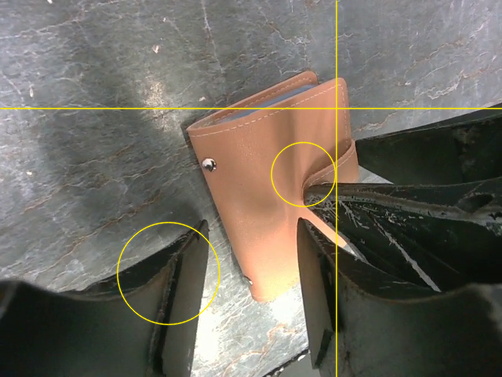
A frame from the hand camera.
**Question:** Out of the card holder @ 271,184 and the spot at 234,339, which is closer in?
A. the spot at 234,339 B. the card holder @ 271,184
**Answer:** B

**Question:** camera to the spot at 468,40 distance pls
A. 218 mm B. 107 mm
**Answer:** A

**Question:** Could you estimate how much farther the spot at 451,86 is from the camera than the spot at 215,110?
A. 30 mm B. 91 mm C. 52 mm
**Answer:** B

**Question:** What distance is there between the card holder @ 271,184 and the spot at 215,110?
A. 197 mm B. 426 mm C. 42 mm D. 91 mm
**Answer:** C

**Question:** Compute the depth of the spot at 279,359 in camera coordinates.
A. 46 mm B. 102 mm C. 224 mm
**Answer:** C

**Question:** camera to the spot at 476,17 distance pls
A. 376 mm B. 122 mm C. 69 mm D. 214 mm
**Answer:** D

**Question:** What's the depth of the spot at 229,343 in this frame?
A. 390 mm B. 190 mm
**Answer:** B

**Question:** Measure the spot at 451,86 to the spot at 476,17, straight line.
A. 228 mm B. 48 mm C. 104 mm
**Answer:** B

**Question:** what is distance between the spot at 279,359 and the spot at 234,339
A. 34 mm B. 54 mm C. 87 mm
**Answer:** B

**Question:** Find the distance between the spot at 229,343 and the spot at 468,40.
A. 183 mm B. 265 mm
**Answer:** B

